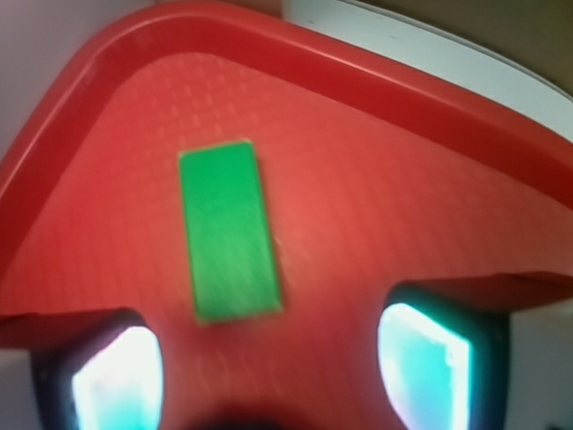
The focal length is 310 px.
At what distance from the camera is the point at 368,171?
0.127m

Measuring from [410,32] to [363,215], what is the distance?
101 mm

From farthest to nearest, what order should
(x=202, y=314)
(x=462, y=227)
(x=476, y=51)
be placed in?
(x=476, y=51)
(x=462, y=227)
(x=202, y=314)

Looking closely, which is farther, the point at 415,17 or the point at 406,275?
the point at 415,17

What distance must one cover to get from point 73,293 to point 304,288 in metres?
0.094

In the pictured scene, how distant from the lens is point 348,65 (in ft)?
0.399

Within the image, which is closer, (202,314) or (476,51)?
(202,314)

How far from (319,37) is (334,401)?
14.0cm

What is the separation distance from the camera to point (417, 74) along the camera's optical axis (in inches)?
4.71

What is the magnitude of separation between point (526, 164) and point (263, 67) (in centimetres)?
11.7

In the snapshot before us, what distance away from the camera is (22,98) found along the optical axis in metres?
0.117

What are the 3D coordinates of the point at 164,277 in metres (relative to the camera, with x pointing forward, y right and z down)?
(0.118, -0.048, 0.025)

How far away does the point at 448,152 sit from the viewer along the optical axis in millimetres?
129

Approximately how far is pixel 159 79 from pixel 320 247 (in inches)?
4.22

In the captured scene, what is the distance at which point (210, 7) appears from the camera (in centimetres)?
13.0

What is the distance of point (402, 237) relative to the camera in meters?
0.121

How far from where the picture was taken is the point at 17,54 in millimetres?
109

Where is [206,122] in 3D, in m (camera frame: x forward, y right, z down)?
(0.134, -0.035, -0.041)

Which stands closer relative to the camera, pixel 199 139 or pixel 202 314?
pixel 202 314

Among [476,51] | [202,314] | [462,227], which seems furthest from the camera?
[476,51]

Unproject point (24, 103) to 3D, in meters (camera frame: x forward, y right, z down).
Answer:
(0.118, -0.112, -0.048)

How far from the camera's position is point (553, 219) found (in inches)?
4.81

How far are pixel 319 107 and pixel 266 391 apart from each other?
0.380ft
